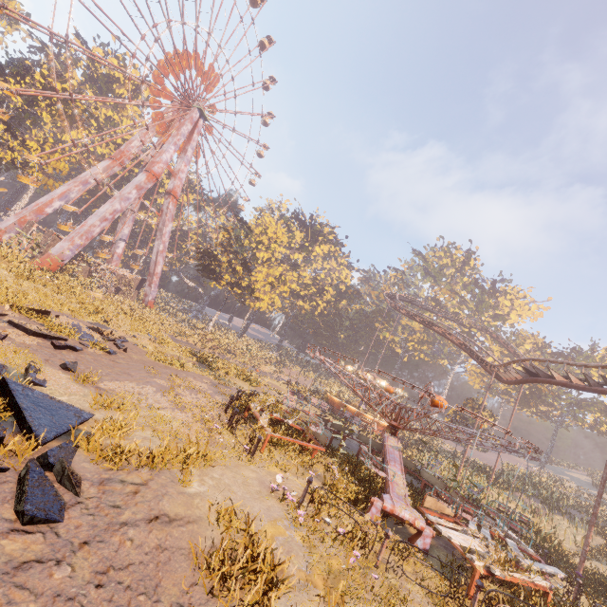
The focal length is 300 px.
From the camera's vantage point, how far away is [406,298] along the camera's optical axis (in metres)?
54.2

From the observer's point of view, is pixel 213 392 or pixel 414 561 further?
pixel 213 392

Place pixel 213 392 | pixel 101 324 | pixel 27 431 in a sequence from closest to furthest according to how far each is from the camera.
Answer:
1. pixel 27 431
2. pixel 213 392
3. pixel 101 324

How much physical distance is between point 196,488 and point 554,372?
20.5 meters

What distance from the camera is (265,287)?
43.4 m

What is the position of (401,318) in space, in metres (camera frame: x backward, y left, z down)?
(-73.88, -23.89, 3.58)

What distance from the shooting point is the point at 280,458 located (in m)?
9.97

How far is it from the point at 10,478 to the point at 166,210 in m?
41.2

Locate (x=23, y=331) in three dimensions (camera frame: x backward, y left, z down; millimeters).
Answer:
(-11148, 10295, 1028)

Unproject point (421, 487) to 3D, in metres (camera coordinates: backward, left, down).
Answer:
(-14.53, -5.65, 8.79)

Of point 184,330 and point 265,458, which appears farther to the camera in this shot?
point 184,330

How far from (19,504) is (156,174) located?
39.7 m

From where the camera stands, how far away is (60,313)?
1698 cm

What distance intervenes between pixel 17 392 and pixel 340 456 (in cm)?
1203

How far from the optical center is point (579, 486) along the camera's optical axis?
40.7 meters

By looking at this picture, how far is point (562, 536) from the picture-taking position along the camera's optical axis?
22000 millimetres

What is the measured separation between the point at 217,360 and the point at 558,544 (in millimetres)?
25937

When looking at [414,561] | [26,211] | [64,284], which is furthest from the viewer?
[26,211]

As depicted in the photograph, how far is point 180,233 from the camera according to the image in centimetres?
7006

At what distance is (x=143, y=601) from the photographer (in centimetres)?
381

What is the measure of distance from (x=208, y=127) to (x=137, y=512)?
5031 centimetres

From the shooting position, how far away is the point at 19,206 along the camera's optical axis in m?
58.8

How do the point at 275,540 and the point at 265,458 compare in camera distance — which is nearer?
the point at 275,540
